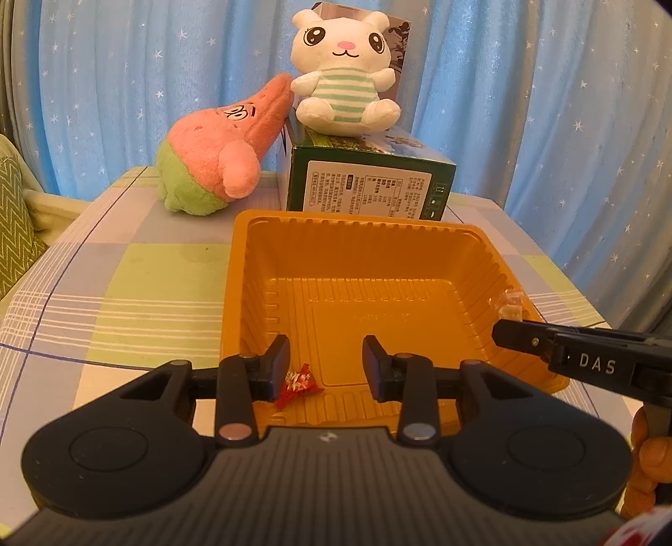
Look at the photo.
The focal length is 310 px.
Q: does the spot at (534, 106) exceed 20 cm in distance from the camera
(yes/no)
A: Yes.
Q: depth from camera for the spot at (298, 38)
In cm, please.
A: 30.7
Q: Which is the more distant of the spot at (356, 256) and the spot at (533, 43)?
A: spot at (533, 43)
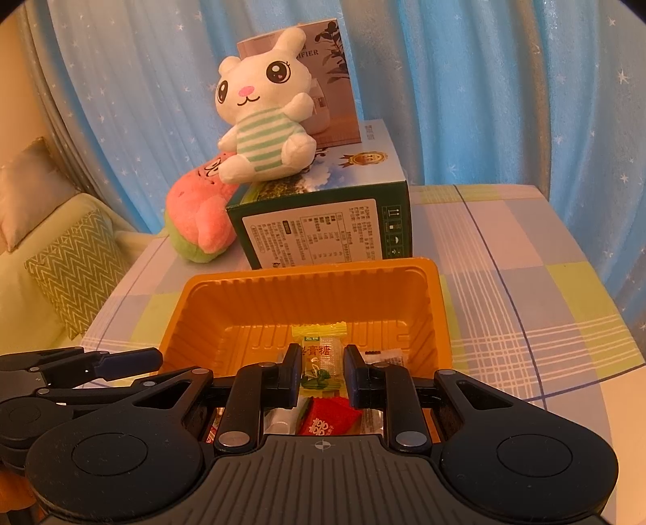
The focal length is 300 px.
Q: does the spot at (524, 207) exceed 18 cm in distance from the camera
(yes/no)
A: Yes.
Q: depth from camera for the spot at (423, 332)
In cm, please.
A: 25.5
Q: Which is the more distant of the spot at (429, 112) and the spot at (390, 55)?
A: spot at (429, 112)
